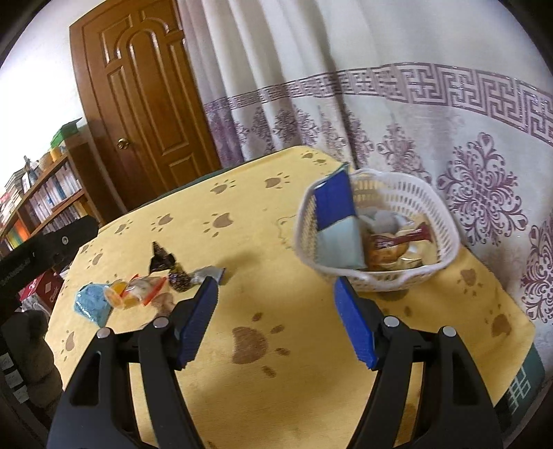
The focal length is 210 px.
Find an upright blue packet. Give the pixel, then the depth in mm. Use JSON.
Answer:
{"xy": [337, 207], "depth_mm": 221}

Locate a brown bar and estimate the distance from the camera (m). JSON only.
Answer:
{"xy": [397, 239], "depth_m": 0.190}

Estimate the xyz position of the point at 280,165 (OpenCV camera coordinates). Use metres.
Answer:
(0.015, -0.152, 0.519)

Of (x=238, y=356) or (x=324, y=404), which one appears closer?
(x=324, y=404)

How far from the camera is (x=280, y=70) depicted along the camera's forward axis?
52.5 centimetres

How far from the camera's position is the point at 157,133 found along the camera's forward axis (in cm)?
108.2

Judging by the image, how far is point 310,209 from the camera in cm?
24.6

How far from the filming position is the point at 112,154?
40.45 inches

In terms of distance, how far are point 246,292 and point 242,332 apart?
54 mm

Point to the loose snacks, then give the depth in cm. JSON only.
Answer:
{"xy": [138, 292], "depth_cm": 25.1}

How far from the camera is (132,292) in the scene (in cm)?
25.4

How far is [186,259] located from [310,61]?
426 millimetres

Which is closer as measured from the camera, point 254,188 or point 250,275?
point 250,275

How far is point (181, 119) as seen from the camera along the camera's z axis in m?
1.091

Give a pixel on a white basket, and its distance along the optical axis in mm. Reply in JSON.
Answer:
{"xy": [397, 276], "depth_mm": 141}

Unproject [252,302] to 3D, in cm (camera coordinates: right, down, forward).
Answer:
(-2.6, 9.0, 23.8)

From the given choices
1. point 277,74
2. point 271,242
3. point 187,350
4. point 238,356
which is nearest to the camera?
point 187,350

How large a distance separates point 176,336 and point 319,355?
0.154m

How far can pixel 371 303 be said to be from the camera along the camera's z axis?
0.087 metres

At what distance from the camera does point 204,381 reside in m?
0.168

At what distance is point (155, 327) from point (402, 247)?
0.214 metres
